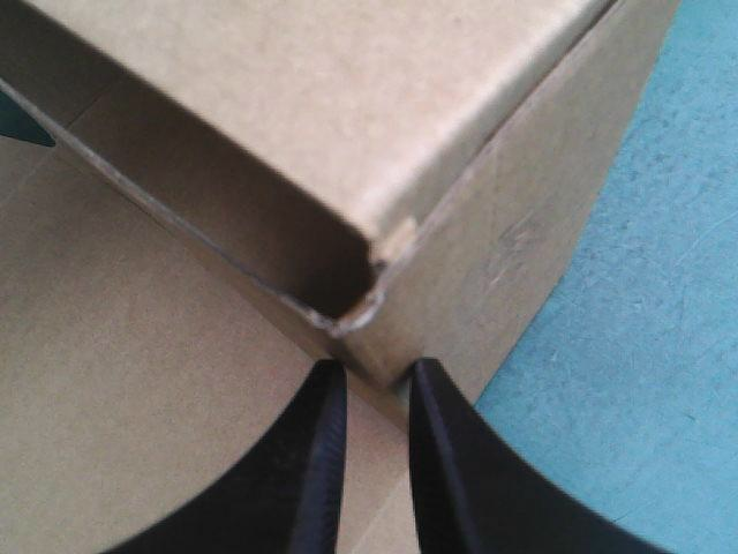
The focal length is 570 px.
- How far from the camera would you say the bare teal-green tabletop seen at <646, 300> is?
- 25.3 cm.
- Could you estimate how far the spot at pixel <294, 66> is from the camera?
- 9.2 cm.
